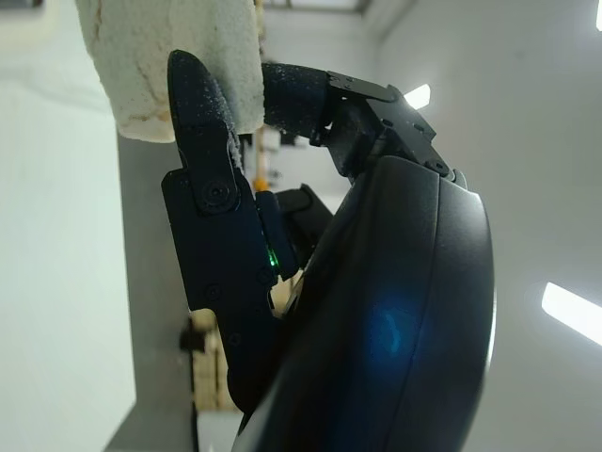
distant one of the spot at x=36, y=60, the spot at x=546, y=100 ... spot at x=546, y=100
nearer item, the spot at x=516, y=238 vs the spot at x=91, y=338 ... spot at x=91, y=338
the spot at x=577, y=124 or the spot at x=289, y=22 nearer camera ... spot at x=577, y=124
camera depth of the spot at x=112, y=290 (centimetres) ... 58
